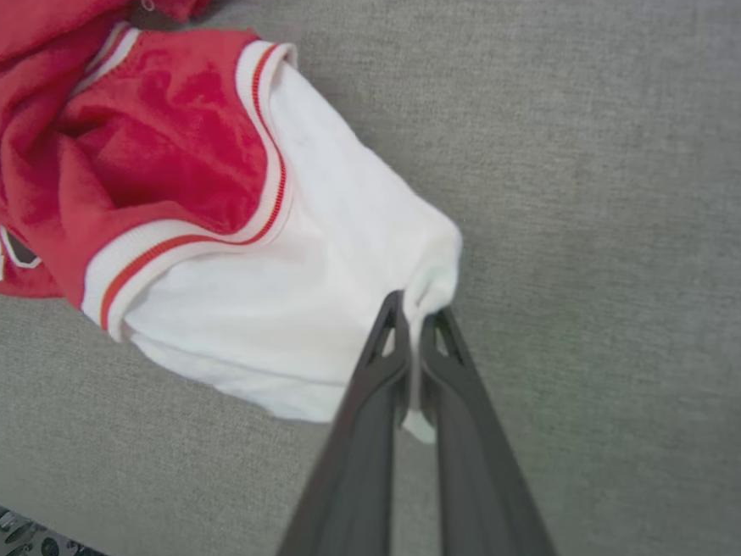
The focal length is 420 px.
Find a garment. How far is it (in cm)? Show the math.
Position in the image: (125, 170)
Edges: (104, 328), (211, 31)
Span in pixels = √((211 - 104)² + (328 - 31)²) = 316 px
Real span ≈ 10.7 cm
Depth = focal length · real span / span in pixels = 420 · 10.7 / 316 = 14.2 cm
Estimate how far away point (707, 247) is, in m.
0.130
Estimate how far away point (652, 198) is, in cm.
13.4
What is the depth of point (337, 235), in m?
0.126
